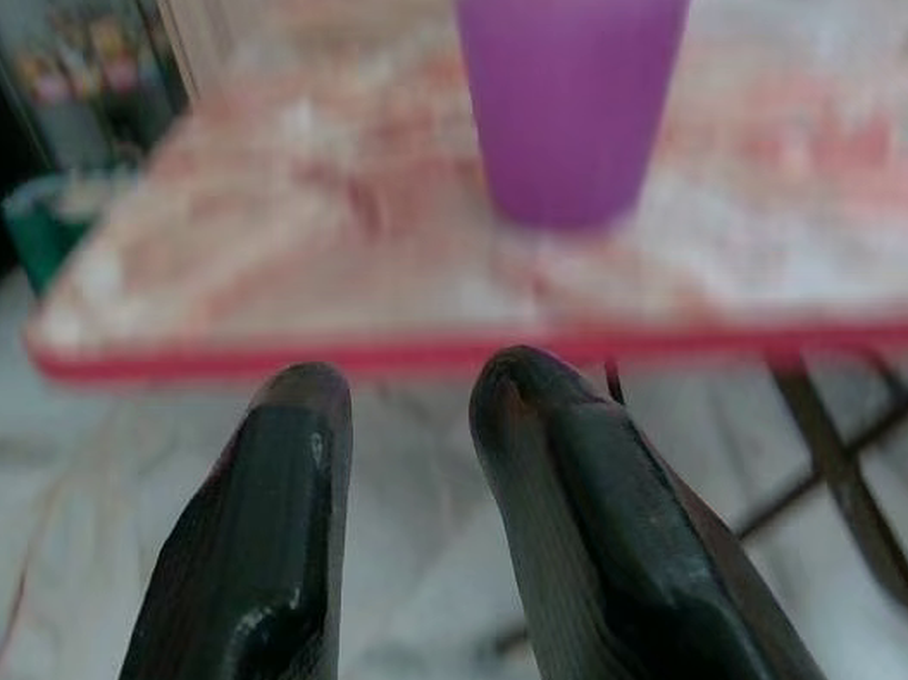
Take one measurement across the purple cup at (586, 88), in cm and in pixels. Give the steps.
Physical span ~ 6.4 cm
Endpoints: (473, 101), (668, 80)
Span in pixels = sqrt((668 - 473)**2 + (101 - 80)**2) = 196 px
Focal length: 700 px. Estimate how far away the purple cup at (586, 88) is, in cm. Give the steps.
Distance from the camera = focal length * physical span / span in pixels = 700 * 6.4 / 196 = 22.9 cm
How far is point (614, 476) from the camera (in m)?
0.064
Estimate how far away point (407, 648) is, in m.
0.880
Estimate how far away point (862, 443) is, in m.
0.555
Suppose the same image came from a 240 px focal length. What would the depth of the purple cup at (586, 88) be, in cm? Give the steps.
Distance from the camera = focal length * physical span / span in pixels = 240 * 6.4 / 196 = 7.8 cm
